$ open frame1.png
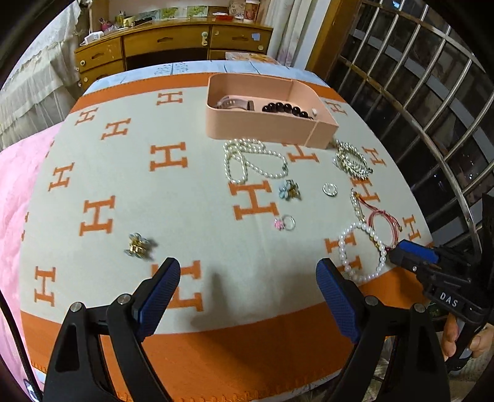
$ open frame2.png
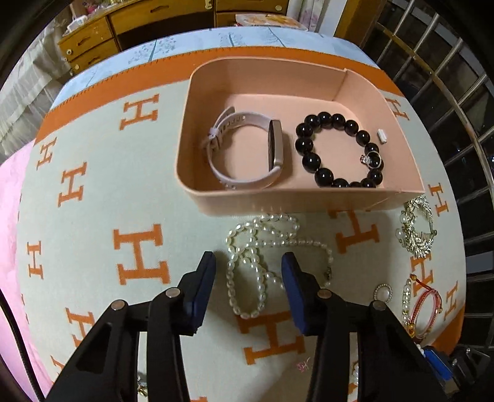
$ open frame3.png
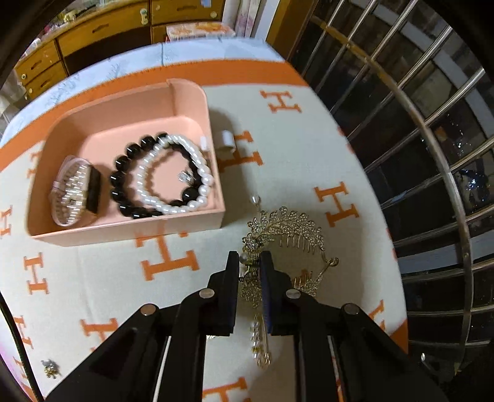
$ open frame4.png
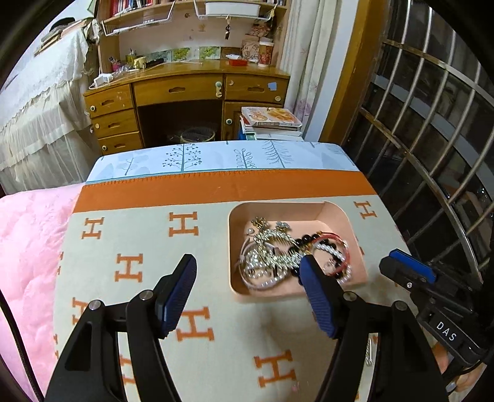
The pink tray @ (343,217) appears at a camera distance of 261 mm.
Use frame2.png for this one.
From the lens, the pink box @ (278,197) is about 103 mm away.
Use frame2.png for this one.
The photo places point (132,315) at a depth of 61 mm.
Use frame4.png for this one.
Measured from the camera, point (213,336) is 186 mm away.
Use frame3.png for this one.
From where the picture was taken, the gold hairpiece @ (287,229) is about 130 mm away.
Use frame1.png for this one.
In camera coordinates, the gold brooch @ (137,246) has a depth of 143 mm.
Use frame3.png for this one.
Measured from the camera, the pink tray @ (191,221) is 113 mm away.
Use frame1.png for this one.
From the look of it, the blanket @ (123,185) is 179 mm from the camera.
